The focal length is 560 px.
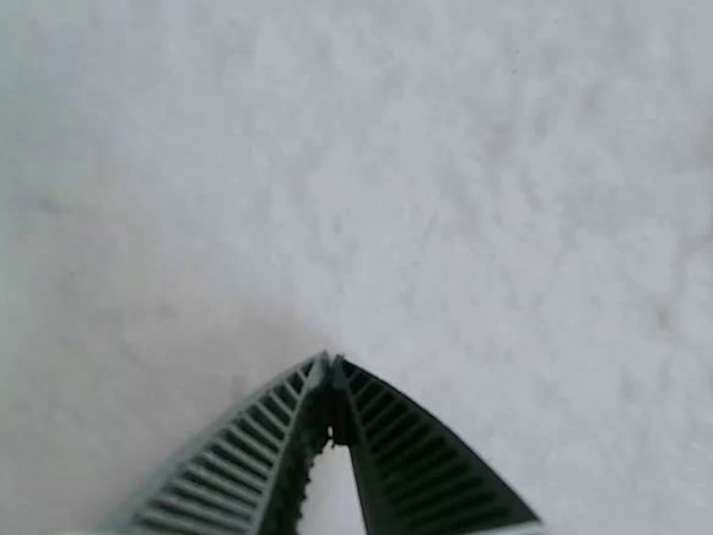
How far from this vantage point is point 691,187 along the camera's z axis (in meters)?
0.131

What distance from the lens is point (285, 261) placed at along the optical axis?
5.19 inches

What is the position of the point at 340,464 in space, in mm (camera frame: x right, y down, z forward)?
(-4, 46, 130)

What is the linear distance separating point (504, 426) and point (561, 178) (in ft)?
0.194

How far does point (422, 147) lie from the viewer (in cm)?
13.4

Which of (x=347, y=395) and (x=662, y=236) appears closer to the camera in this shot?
(x=347, y=395)

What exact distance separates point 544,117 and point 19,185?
128 mm

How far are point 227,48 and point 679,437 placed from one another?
140mm

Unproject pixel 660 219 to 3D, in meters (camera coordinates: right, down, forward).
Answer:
(0.070, -0.011, 0.131)

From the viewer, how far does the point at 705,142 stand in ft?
0.431

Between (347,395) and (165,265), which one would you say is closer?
(347,395)

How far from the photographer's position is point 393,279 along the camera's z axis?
13.1 cm

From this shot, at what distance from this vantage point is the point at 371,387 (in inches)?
4.39

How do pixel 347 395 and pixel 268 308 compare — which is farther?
pixel 268 308

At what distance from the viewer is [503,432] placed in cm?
12.8

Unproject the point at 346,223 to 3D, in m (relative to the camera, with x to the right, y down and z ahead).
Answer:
(-0.002, -0.010, 0.132)

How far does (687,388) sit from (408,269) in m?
0.069

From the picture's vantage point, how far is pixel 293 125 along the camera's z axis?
13.5cm

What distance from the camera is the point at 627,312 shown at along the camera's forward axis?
0.130 m

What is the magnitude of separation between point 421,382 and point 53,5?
13.2 cm

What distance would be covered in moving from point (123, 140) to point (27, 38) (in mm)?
38
